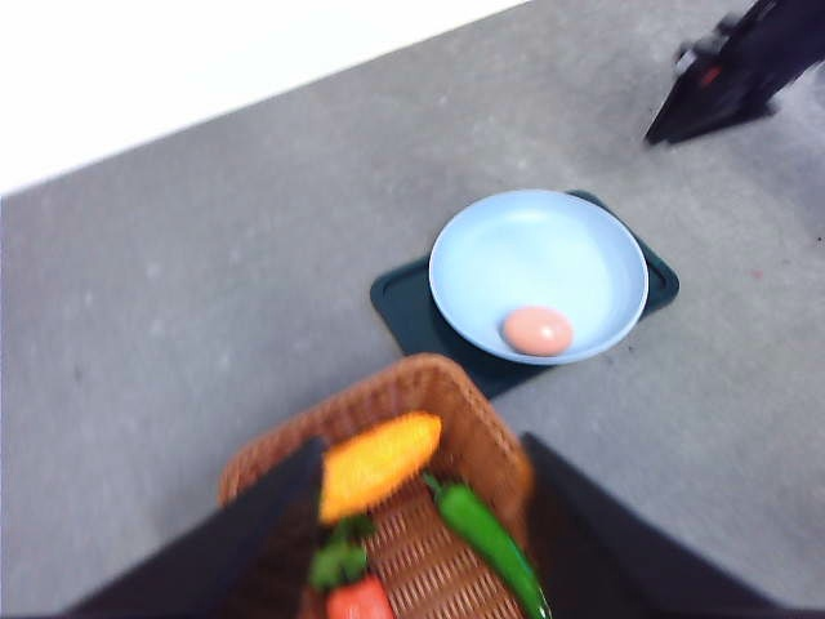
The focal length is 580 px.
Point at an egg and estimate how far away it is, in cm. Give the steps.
Position in the image: (538, 330)
Edge pixels: (502, 332), (574, 332)
Size in the image = 574 − 502 = 72 px
Actual size ≈ 6.3 cm
Depth = focal length × actual size / size in the image = 580 × 6.3 / 72 = 50.8 cm
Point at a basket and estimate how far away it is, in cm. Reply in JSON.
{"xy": [471, 427], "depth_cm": 45.0}
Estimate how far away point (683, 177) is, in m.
0.681
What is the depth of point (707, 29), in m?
0.866
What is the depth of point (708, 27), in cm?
86.8
